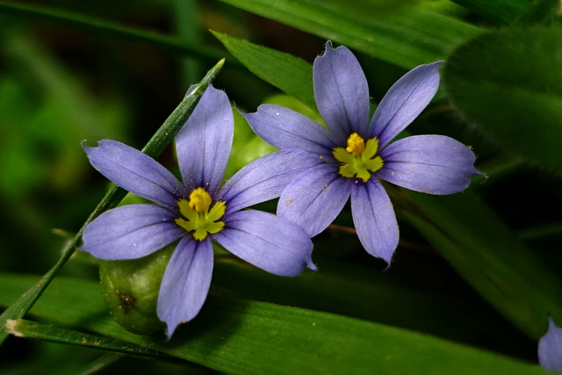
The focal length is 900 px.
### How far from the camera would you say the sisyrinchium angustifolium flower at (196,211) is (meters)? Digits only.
0.054

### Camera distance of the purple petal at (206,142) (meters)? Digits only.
0.054

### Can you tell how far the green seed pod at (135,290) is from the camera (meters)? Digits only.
0.051

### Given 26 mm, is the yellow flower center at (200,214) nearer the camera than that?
no

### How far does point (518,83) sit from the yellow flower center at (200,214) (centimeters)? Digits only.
2.0

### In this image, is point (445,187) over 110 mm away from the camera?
no

